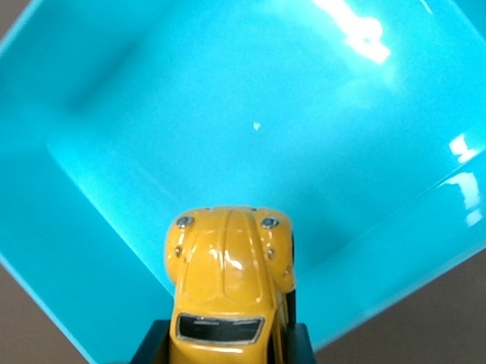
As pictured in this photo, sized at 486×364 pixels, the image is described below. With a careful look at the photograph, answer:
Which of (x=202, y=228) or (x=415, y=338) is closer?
(x=202, y=228)

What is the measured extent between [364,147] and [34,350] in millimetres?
370

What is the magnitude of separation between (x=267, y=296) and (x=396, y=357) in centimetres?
23.5

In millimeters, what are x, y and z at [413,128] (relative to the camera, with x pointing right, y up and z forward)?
(117, 36, 288)

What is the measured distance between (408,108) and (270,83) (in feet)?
0.317

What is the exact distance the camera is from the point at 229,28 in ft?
1.003

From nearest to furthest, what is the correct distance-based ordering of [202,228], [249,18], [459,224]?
[202,228], [459,224], [249,18]

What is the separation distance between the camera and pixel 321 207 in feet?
1.033

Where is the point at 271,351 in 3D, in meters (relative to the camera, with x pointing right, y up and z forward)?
(0.010, -0.057, 0.140)

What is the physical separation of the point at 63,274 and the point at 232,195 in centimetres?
13.4

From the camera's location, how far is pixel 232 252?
0.482ft

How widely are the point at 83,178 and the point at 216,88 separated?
0.140 metres

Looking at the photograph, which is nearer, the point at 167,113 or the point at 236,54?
the point at 236,54

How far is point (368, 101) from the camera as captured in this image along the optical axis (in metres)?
0.292

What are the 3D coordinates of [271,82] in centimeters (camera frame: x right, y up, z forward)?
(2.1, 7.1, 30.6)

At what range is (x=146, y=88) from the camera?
0.332 metres

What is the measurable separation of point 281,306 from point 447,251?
10.9 cm

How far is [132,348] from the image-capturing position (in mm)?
294

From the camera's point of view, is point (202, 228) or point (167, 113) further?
point (167, 113)

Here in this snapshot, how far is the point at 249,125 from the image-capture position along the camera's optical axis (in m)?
0.317

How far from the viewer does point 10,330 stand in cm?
42.1

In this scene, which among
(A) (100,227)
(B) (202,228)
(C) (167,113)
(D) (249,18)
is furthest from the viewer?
(A) (100,227)

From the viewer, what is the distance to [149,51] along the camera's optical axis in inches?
12.78
